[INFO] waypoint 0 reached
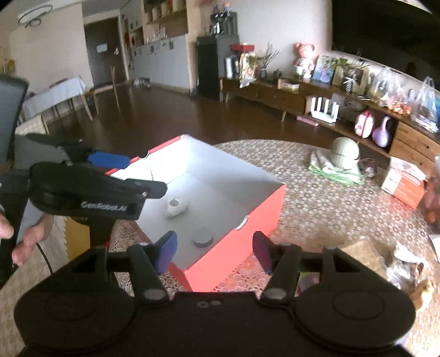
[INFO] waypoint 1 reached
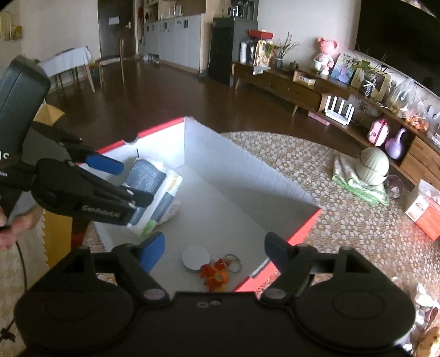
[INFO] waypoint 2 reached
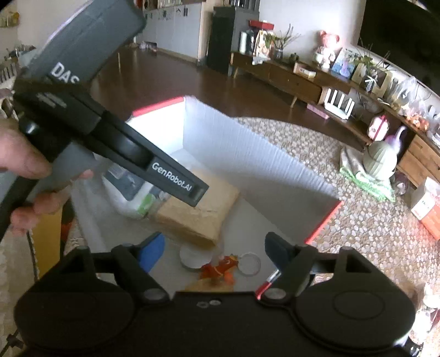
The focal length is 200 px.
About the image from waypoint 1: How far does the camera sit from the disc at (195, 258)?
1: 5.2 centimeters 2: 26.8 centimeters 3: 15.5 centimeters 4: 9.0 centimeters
2
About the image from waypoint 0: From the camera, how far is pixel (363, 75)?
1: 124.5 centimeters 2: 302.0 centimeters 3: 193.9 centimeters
1
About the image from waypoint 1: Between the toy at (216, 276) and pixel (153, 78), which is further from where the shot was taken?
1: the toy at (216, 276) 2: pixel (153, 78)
2
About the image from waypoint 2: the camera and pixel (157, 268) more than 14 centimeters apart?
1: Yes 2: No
1
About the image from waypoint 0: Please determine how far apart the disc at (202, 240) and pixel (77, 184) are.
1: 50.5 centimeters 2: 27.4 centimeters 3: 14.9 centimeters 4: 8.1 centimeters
2
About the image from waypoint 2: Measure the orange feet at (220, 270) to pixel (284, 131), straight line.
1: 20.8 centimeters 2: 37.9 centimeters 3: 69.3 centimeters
2
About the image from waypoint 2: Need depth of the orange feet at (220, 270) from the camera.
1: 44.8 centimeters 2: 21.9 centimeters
2
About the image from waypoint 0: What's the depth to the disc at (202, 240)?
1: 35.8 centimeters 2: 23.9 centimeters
1
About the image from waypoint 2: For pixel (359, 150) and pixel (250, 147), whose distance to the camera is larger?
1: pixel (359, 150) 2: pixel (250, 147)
1
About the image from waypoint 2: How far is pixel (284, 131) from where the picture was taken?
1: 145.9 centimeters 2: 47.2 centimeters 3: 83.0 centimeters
2
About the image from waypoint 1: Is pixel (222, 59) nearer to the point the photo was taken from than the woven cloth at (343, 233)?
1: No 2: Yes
1
